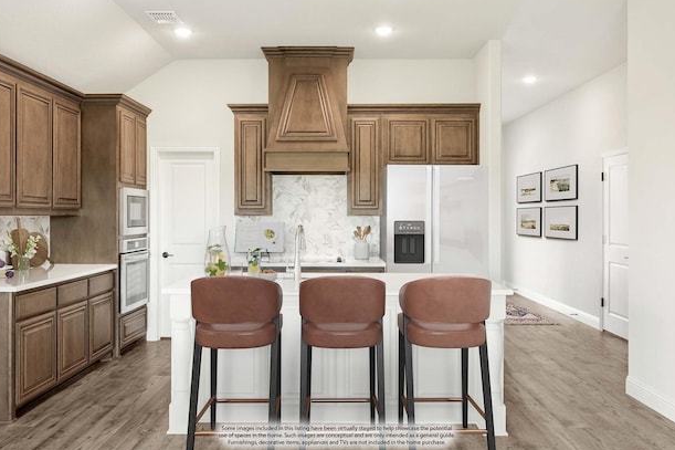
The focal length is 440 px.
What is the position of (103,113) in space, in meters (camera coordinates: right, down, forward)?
(-2.22, -1.06, 4.20)

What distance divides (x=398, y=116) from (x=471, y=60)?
116cm

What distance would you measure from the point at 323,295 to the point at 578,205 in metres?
4.88

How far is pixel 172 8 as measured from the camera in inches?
147

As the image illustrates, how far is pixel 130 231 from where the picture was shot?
440 centimetres

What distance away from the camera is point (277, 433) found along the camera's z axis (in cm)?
265

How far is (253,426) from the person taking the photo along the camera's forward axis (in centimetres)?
274

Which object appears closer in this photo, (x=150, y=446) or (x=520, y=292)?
(x=150, y=446)

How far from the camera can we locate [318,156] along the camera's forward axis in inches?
174

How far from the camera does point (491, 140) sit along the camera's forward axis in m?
4.36

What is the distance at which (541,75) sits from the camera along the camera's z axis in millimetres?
5410

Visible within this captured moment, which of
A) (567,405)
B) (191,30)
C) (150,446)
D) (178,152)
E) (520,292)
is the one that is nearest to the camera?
(150,446)

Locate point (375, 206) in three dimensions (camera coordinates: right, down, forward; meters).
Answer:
(0.40, -0.20, 4.69)

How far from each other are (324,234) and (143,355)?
220cm

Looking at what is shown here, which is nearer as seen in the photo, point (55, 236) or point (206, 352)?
point (206, 352)

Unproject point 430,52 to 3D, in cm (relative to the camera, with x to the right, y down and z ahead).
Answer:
(100, -185, 476)

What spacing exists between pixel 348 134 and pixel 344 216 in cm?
92

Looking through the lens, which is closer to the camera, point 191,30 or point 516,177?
point 191,30

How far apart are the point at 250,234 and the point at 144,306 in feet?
4.50

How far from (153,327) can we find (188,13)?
3.23 meters

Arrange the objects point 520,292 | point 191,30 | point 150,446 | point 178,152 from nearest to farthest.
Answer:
point 150,446 < point 191,30 < point 178,152 < point 520,292

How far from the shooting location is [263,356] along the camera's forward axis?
2.76 metres

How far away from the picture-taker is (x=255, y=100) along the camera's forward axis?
16.3 ft
